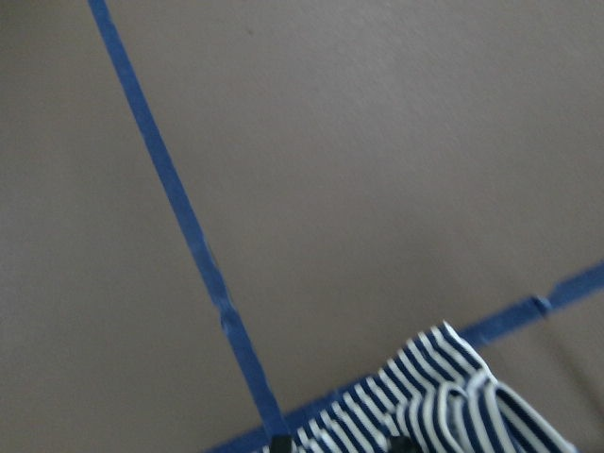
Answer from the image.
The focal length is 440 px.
> Tell me which of the spot at pixel (486, 153) and the spot at pixel (87, 26) sits nearer to the lens. Reply in plain English.
The spot at pixel (486, 153), I think.
> How far off is the spot at pixel (2, 171) from whoever took this picture (mm)? Reply in plain English.
Estimated at 249 mm.
> Which is closer to where the photo was taken from, the spot at pixel (360, 300) or the spot at pixel (20, 226)? Reply in plain English.
The spot at pixel (360, 300) is nearer.
